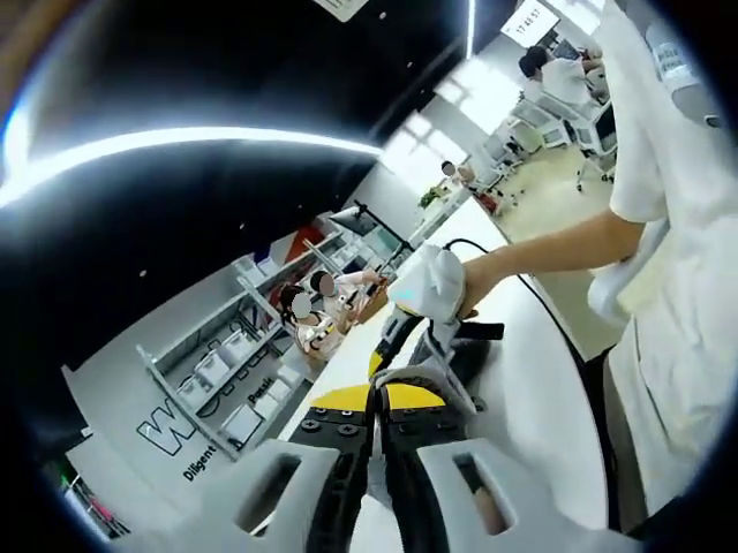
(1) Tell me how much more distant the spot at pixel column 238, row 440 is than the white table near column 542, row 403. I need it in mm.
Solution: About 1470mm.
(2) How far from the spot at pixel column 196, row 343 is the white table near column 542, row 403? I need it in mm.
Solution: About 2874mm.
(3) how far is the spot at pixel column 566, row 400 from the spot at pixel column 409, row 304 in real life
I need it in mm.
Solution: About 205mm.
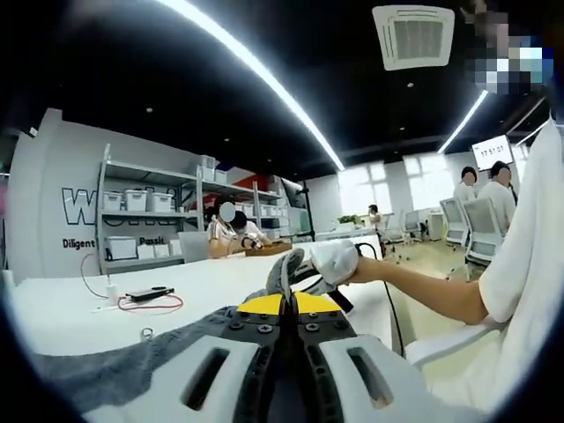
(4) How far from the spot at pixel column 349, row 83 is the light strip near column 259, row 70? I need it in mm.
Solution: About 1267mm.
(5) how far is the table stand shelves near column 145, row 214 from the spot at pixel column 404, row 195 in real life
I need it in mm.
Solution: About 5361mm.
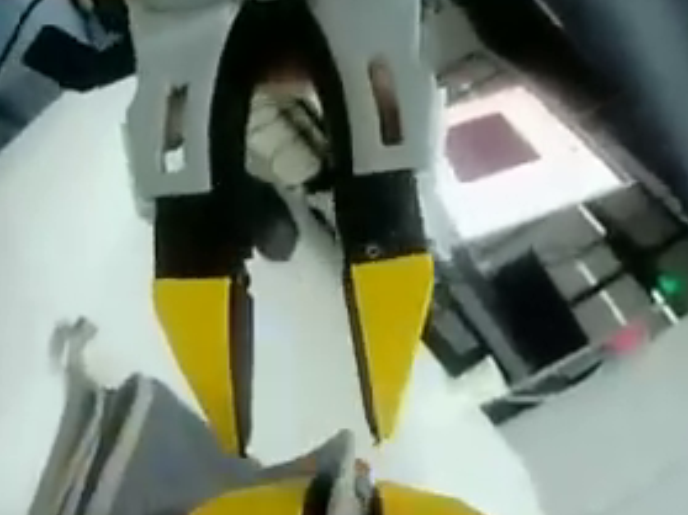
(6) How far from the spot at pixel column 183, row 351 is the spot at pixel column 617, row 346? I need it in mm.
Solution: About 2923mm.
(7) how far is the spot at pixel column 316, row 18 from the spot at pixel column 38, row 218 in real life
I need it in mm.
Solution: About 193mm.
